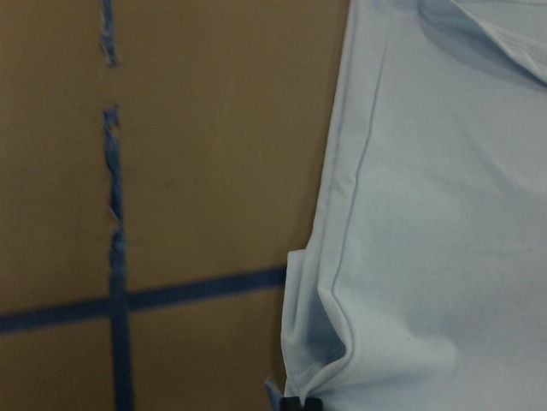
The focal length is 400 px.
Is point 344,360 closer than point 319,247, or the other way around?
point 344,360

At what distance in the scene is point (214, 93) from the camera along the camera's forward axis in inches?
9.73

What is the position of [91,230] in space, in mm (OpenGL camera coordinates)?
(-101, -13, -220)

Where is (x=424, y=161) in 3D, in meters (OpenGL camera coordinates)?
(0.092, 0.028, -0.243)

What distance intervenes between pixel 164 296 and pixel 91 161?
90 millimetres

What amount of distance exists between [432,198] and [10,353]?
0.805 ft

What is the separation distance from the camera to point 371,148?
24.0 centimetres

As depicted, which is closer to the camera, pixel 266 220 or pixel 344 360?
pixel 344 360

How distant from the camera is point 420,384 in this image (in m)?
0.202

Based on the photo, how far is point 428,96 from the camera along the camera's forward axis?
255 millimetres

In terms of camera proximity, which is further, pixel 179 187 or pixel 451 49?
pixel 451 49

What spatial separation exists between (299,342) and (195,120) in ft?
0.462

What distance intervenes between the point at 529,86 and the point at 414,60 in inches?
2.98

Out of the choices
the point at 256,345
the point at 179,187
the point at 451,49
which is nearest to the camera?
the point at 256,345

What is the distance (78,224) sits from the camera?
0.221 m

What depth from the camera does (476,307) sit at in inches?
8.72

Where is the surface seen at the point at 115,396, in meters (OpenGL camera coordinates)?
(-0.079, -0.094, -0.199)

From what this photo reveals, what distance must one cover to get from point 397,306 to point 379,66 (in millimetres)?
152

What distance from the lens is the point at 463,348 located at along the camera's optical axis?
0.216 meters

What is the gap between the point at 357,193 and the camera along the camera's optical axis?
9.10 inches

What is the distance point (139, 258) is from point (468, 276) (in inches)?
7.25

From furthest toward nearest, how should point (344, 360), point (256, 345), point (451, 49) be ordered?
point (451, 49), point (256, 345), point (344, 360)

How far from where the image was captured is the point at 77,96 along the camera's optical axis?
244mm
